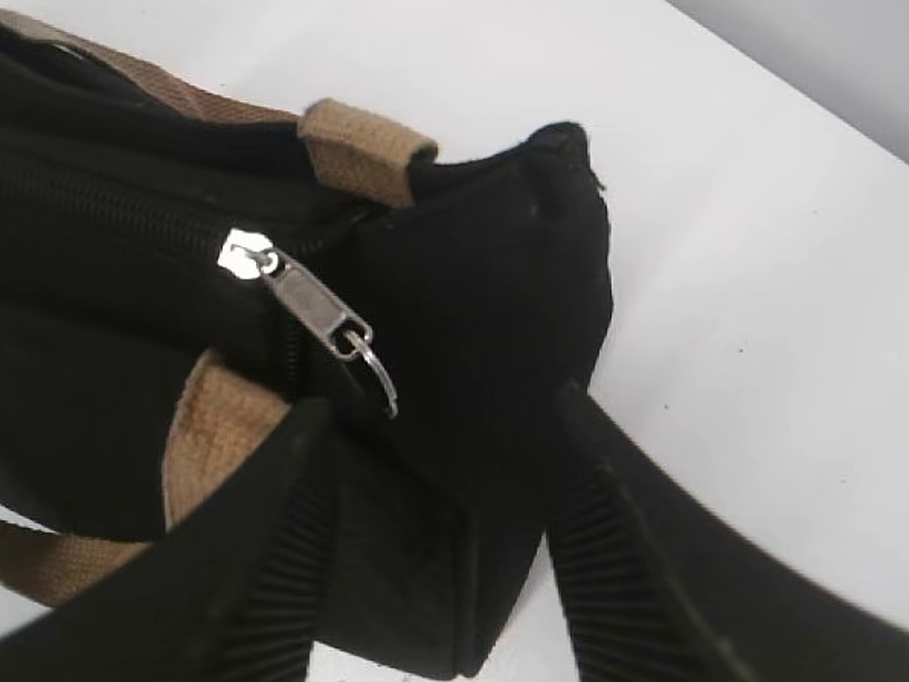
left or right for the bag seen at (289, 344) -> Left.
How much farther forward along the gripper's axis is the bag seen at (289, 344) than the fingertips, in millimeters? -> 36mm.
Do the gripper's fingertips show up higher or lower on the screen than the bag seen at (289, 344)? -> Lower.
